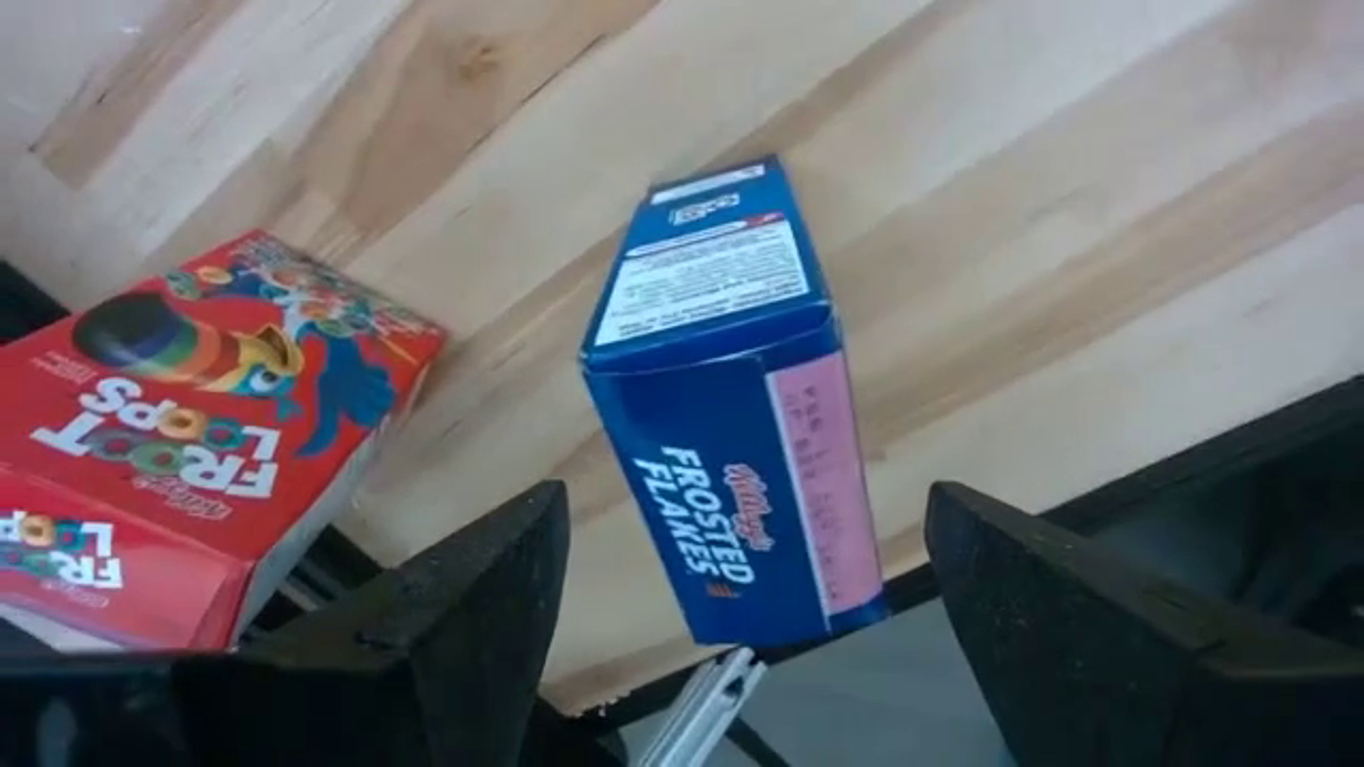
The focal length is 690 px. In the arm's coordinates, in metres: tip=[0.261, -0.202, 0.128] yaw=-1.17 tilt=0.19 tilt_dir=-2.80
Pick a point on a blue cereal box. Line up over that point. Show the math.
Blue cereal box: at (736, 405)
Spot straight below the gripper: (747, 463)
Error right in the image ≈ -0.003 m
Error up in the image ≈ 0.012 m
Image right, in the arm's axes = (cos(yaw), sin(yaw)) = (cos(-1.17), sin(-1.17)) = (0.390, -0.921)
Image up, in the arm's axes = (-sin(yaw), cos(yaw)) = (0.921, 0.390)
Move = error right × image right + error up × image up = -0.003 × (0.390, -0.921) + 0.012 × (0.921, 0.390) = (0.010, 0.007) m
Goal = tip + move = (0.261, -0.202) + (0.010, 0.007) = (0.271, -0.195) m
Length of the move = √(0.010² + 0.007²) = 0.012 m
Lined up before the move (within 0.02 m)? 0.012 < 0.02, so yes
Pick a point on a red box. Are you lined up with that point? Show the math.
Red box: at (195, 457)
Spot straight below the gripper: (747, 463)
Error right in the image ≈ -0.121 m
Error up in the image ≈ -0.017 m
Image right, in the arm's axes = (cos(yaw), sin(yaw)) = (cos(-1.17), sin(-1.17)) = (0.390, -0.921)
Image up, in the arm's axes = (-sin(yaw), cos(yaw)) = (0.921, 0.390)
Move = error right × image right + error up × image up = -0.121 × (0.390, -0.921) + (-0.017) × (0.921, 0.390) = (-0.063, 0.105) m
Goal = tip + move = (0.261, -0.202) + (-0.063, 0.105) = (0.198, -0.097) m
Length of the move = √((-0.063)² + 0.105²) = 0.122 m
Lined up (within 0.02 m)? 0.122 ≥ 0.02, so no
